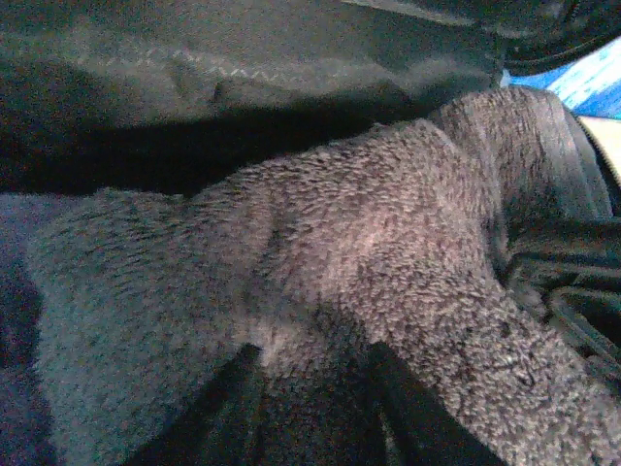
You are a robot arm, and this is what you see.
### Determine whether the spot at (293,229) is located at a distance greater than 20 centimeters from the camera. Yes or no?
no

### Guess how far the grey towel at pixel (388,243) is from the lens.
~11.2 centimeters

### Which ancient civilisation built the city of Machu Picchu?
The Inca

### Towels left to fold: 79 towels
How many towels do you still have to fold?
There are 79 towels left to fold.

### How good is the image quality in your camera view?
The image is dim and grainy, with some blurring near the bottom.

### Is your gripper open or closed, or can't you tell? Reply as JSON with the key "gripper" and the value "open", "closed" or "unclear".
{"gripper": "unclear"}

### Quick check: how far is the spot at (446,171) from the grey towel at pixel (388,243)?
~3.8 centimeters

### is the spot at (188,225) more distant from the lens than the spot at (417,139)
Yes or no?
no

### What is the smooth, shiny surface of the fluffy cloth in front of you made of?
It isn't smooth or shiny; it's fuzzy, and its material is unclear.

